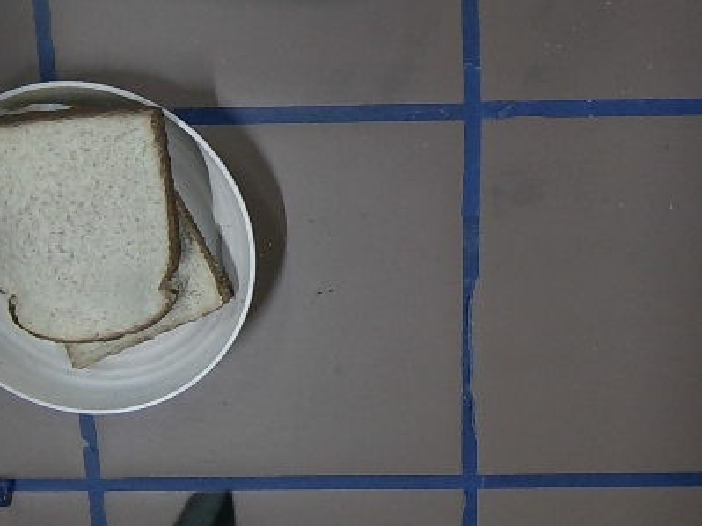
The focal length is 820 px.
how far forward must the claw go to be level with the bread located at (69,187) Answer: ~11.5 inches
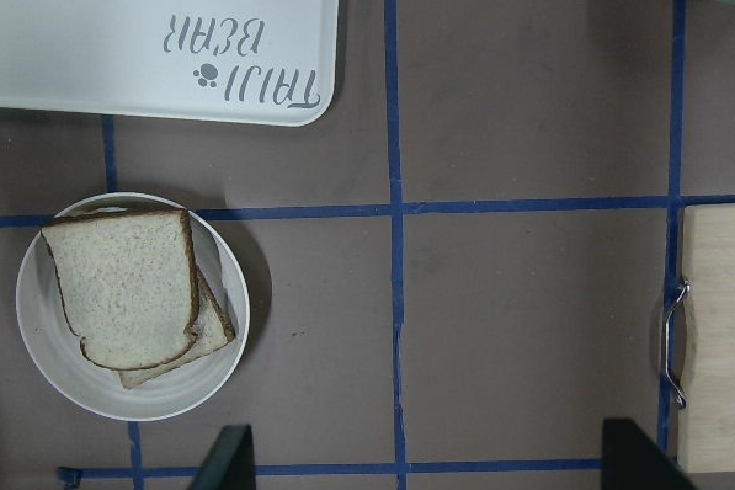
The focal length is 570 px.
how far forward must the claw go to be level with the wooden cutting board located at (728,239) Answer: ~12.6 inches
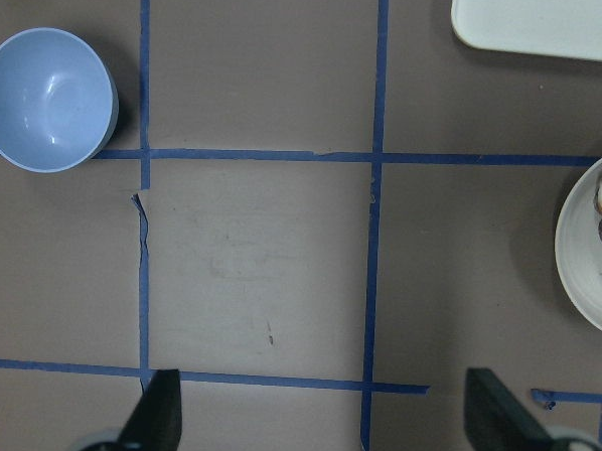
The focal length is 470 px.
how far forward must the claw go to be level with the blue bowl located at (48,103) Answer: ~13.3 inches
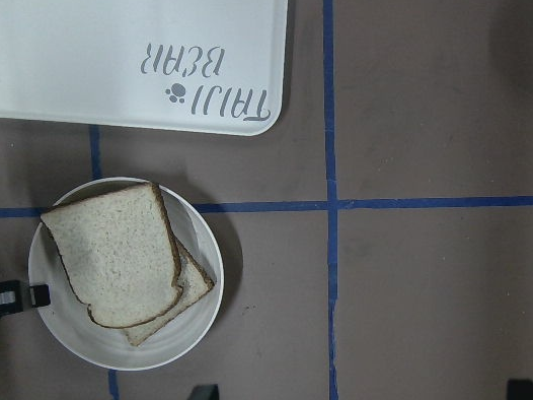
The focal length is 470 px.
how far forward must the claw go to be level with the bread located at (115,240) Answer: ~11.8 inches
